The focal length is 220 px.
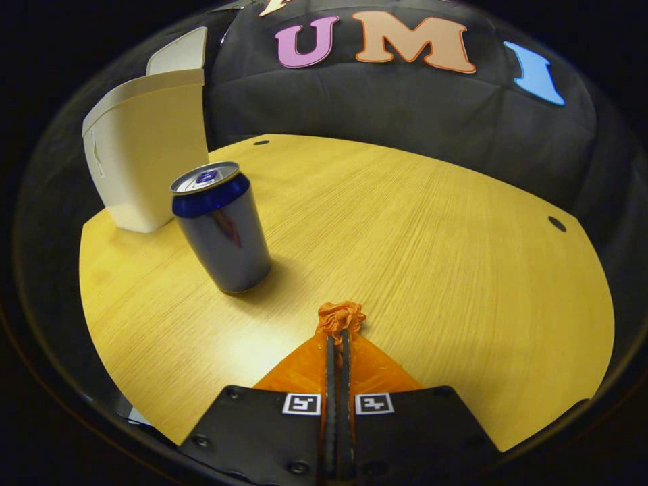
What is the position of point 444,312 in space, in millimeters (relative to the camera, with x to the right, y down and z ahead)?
(102, 65, 159)

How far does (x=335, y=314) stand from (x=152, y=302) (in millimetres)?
194

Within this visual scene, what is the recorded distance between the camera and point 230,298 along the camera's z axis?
0.593 ft

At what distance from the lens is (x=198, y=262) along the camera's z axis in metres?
0.22

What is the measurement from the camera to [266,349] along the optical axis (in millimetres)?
143

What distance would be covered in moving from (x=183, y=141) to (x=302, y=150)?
31.2cm

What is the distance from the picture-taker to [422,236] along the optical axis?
239mm

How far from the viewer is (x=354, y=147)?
52.8 cm

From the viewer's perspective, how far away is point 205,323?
15.9cm

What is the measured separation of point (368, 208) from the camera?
285 millimetres

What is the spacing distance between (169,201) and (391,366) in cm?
36.5

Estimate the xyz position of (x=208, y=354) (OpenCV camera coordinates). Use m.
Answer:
(-0.093, 0.096, 0.136)

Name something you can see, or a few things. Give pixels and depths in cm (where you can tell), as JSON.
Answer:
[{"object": "table", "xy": [449, 235], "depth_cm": 23.9}, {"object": "small orange crumpled paper", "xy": [341, 316], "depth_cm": 14.2}, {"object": "bin", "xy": [145, 156]}]

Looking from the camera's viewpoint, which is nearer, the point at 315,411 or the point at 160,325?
the point at 315,411

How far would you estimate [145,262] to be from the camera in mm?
224

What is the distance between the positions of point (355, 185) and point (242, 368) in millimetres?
313

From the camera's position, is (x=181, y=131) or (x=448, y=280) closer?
(x=448, y=280)
